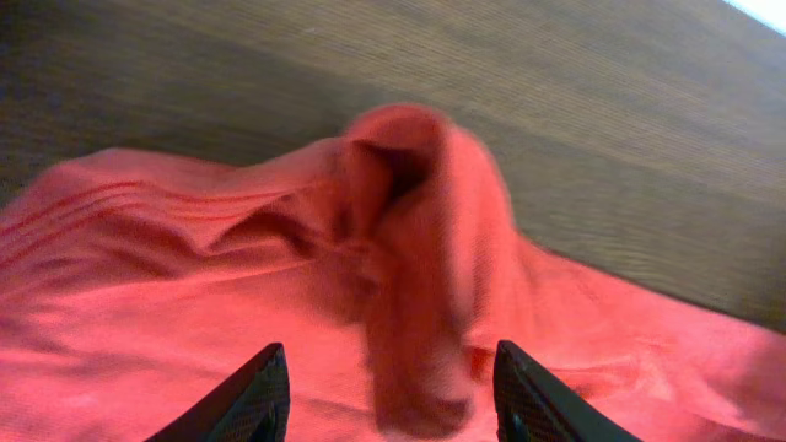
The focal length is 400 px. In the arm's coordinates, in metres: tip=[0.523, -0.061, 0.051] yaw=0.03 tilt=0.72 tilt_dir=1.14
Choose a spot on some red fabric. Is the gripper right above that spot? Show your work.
Red fabric: at (342, 251)
Where the gripper would land: (330, 335)
Error right in the picture ~ 0.003 m
Error up in the picture ~ 0.033 m
Picture right, in the arm's axes = (cos(yaw), sin(yaw)) = (cos(0.03), sin(0.03)) = (1.000, 0.030)
Picture up, in the arm's axes = (-sin(yaw), cos(yaw)) = (-0.030, 1.000)
Move = error right * picture right + error up * picture up = 0.003 * (1.000, 0.030) + 0.033 * (-0.030, 1.000) = (0.002, 0.033) m
Goal = tip + move = (0.523, -0.061) + (0.002, 0.033) = (0.525, -0.028) m
Length of the move = sqrt(0.002**2 + 0.033**2) = 0.033 m
Lined up (within 0.02 m)? 0.033 >= 0.02, so no
